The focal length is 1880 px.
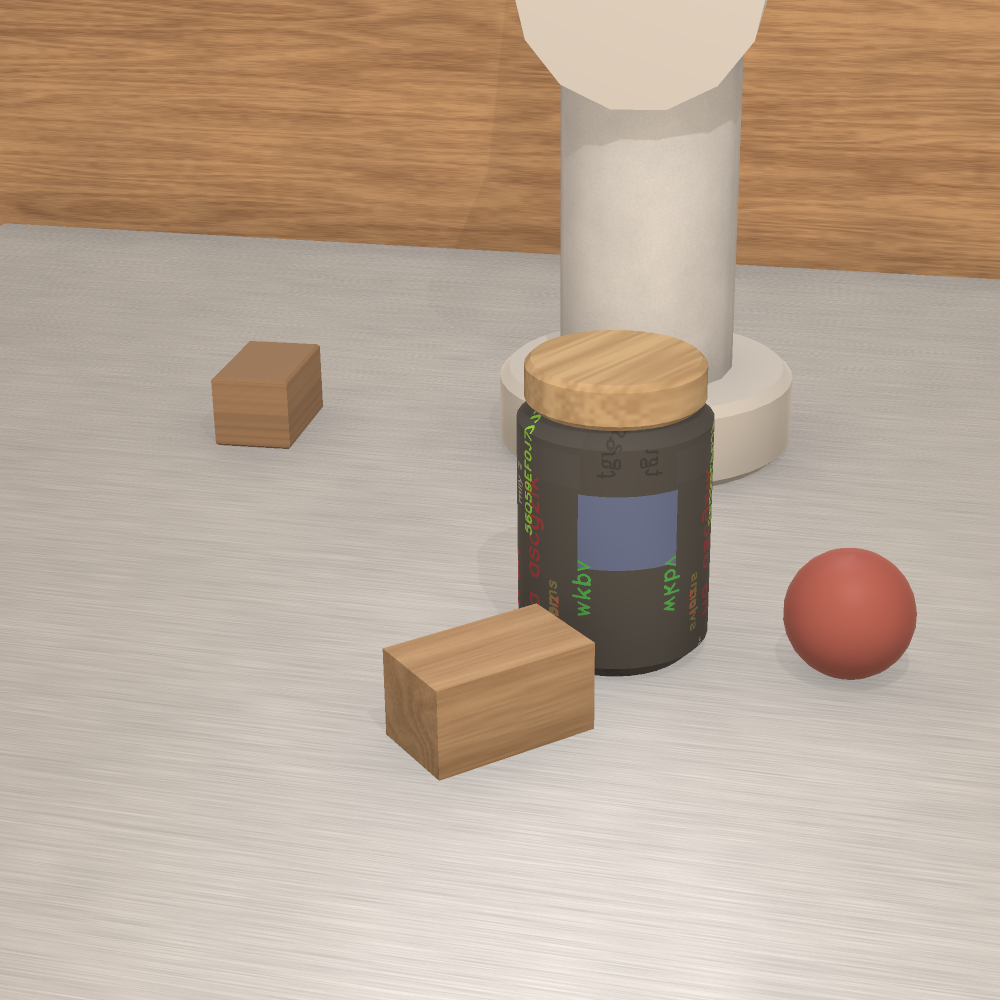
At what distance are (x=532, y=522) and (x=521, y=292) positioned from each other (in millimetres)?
430

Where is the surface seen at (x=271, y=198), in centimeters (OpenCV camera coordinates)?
(-13.6, -18.0, 111.9)

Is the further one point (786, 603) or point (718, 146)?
point (718, 146)

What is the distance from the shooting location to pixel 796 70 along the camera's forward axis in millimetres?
1014

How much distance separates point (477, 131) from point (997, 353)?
0.330 metres

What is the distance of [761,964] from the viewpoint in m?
0.477

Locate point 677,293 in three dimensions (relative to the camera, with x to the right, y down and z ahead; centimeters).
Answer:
(7.1, -8.3, 75.3)

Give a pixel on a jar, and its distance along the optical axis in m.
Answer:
(617, 493), 0.586 m

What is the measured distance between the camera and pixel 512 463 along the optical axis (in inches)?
31.16

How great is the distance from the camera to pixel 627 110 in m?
0.724

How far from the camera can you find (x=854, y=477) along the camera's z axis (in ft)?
2.534

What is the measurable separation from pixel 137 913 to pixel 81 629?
17.4 centimetres

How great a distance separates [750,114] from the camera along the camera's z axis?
103.0cm

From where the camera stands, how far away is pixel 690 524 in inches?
23.65

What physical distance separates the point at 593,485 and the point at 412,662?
0.080 metres

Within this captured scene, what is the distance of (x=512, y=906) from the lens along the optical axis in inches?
19.72

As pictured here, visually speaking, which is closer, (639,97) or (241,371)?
(639,97)

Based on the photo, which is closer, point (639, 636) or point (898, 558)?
point (639, 636)
